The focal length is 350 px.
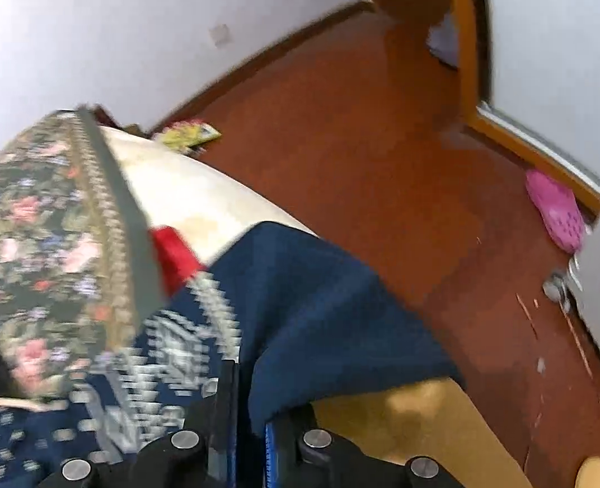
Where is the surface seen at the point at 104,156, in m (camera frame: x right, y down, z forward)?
(-0.275, -0.136, 0.430)

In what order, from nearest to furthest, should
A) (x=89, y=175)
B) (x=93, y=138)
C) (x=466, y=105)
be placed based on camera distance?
(x=89, y=175), (x=93, y=138), (x=466, y=105)

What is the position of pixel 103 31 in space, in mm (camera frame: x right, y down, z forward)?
(-687, -844, 971)

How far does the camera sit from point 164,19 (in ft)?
3.609

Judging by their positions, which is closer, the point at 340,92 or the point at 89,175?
the point at 89,175

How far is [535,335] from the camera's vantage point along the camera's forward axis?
0.607m

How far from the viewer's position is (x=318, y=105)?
1.208 metres

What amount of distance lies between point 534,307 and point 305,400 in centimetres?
77.2

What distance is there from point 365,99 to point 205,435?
4.119 feet

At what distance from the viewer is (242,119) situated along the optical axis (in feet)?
4.224

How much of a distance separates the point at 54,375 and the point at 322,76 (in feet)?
4.584

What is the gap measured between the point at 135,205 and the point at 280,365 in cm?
32.0

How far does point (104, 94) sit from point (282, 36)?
88.7 cm

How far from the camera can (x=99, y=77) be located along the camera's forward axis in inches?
42.02

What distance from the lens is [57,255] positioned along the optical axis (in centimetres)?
34.0

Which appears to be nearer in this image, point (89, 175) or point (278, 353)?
point (278, 353)

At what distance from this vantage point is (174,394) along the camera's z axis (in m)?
0.135

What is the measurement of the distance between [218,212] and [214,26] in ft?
4.349

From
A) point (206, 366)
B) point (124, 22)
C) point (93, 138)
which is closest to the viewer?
point (206, 366)

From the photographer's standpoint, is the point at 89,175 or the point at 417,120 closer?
the point at 89,175

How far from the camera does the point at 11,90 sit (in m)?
0.840

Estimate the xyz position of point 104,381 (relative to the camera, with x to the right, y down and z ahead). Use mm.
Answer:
(-97, 68, 142)

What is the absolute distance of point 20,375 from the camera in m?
0.218
